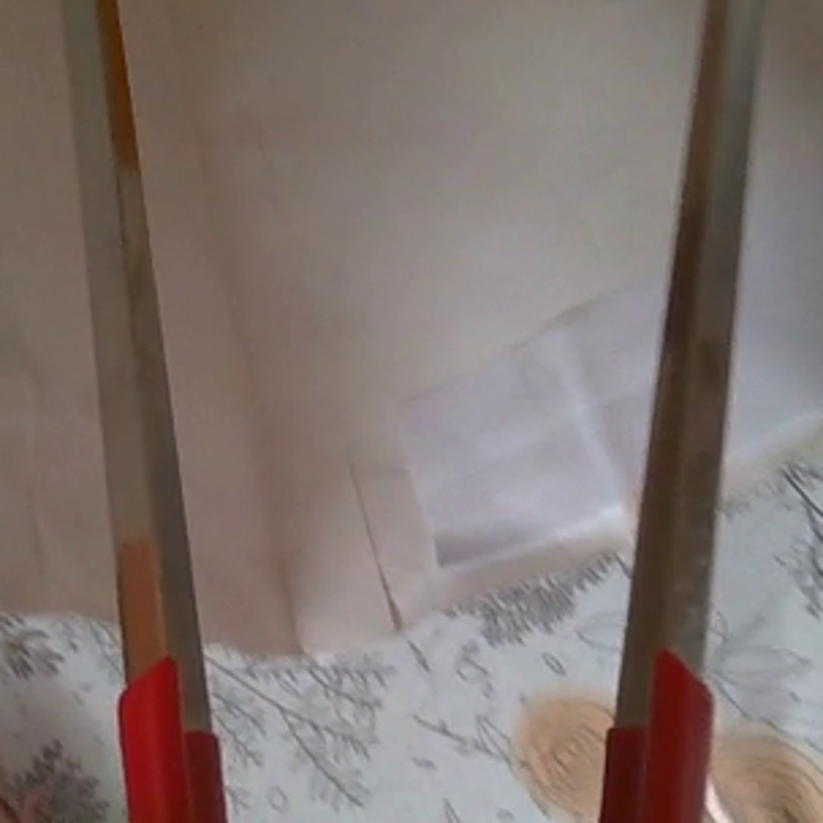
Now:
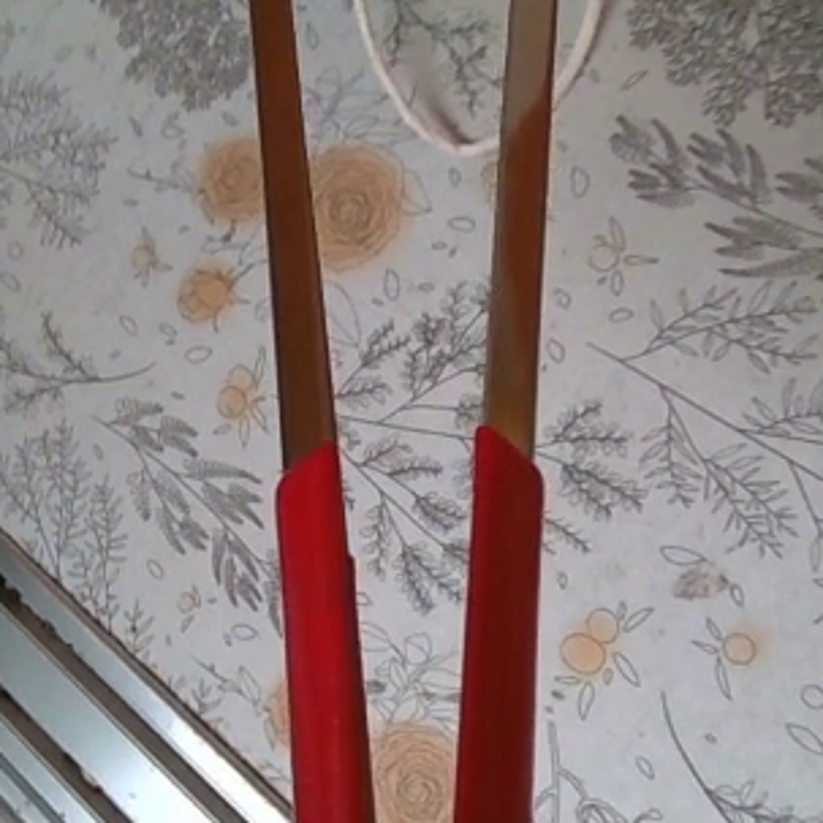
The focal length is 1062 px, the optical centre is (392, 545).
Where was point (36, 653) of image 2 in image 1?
out of view
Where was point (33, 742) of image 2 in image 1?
out of view
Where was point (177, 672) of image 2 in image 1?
out of view
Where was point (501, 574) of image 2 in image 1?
moved
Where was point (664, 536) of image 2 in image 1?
out of view
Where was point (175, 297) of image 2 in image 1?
out of view
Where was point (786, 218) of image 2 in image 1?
out of view
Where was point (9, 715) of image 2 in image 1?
out of view
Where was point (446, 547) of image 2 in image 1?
out of view
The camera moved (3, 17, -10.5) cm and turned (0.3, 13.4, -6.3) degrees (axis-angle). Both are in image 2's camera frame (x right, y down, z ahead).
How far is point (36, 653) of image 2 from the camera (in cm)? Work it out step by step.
Match in image 1: out of view, so can't triangulate
Depth ≈ 36.6 cm
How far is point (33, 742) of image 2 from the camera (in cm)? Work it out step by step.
Match in image 1: out of view, so can't triangulate
Depth ≈ 36.7 cm
